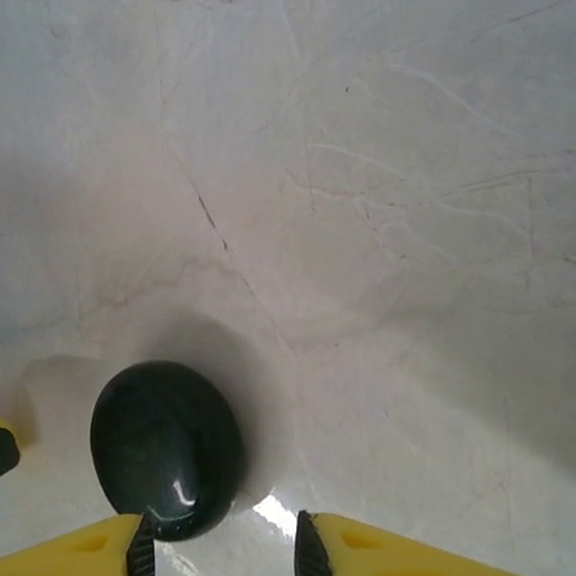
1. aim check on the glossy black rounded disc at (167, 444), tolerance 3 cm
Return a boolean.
true
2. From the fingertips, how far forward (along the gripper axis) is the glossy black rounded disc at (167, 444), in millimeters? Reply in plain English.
Along where the gripper points, the separation between its tips and the glossy black rounded disc at (167, 444) is 41 mm.
